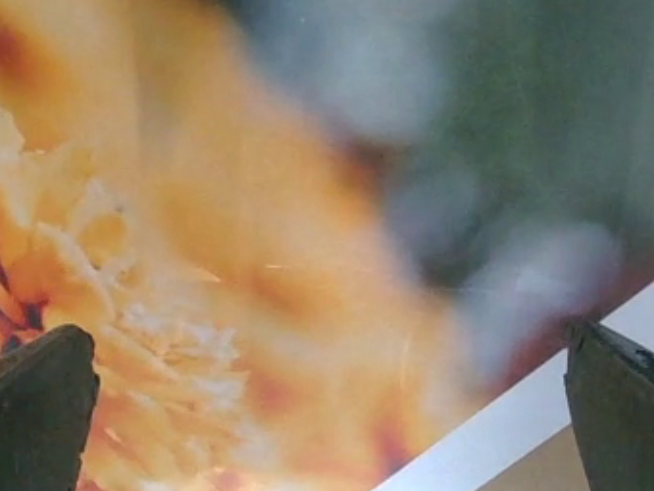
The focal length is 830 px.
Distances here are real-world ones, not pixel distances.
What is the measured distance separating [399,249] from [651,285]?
0.054 meters

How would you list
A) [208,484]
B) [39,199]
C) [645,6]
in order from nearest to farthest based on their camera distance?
[645,6] → [39,199] → [208,484]

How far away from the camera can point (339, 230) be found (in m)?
0.174

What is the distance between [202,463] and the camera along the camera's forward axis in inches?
7.76

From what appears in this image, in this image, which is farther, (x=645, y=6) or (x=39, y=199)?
(x=39, y=199)

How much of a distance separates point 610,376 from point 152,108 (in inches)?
3.97

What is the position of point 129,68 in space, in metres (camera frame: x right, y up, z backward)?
(-0.039, 0.035, -0.165)

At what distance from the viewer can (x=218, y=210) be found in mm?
174

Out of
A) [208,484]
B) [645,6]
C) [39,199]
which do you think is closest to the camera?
[645,6]

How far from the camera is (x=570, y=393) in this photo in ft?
0.480

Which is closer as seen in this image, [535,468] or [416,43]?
[416,43]

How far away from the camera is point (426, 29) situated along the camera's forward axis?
0.159m

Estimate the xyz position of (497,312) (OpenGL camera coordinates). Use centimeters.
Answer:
(3.7, -1.5, -17.9)

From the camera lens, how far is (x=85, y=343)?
146mm

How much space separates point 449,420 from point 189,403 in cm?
6.0

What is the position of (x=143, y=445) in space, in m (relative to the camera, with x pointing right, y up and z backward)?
(-0.044, -0.047, -0.196)

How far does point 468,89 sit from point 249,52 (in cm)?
4.4

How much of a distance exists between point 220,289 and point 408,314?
0.041 meters

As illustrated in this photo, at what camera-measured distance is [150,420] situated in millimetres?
194

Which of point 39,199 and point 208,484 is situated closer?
point 39,199

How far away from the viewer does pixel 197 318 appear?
184 mm

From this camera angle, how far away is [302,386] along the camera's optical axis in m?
0.188
